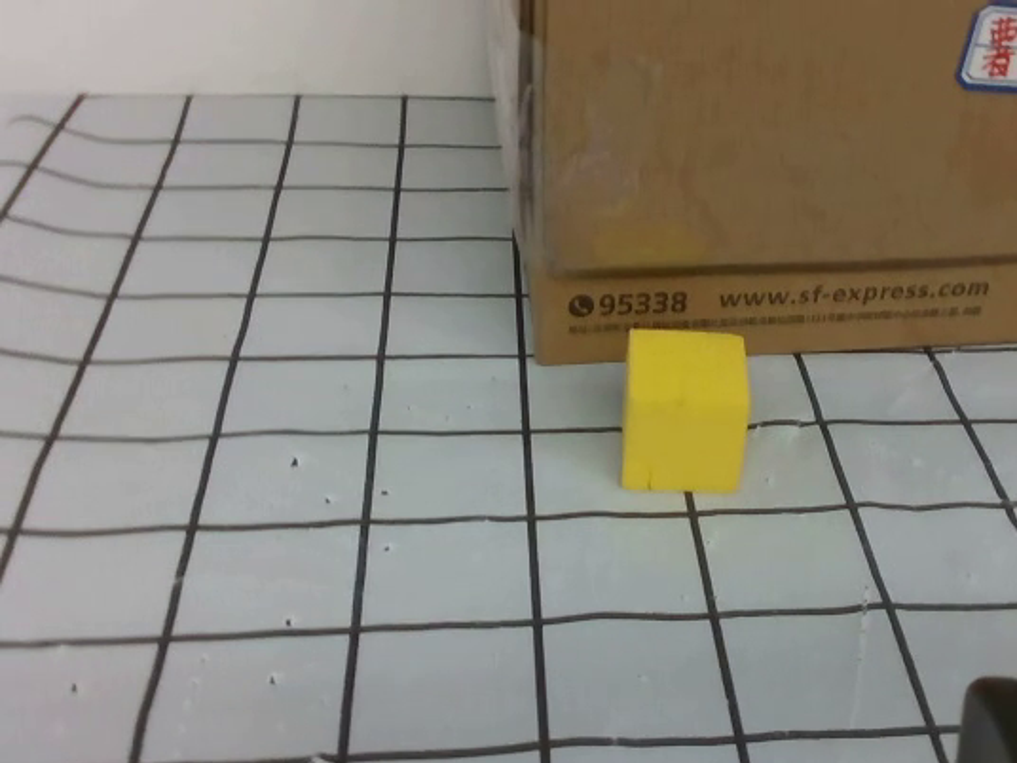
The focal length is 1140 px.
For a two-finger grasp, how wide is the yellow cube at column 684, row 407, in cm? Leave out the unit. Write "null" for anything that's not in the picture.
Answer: 3.7
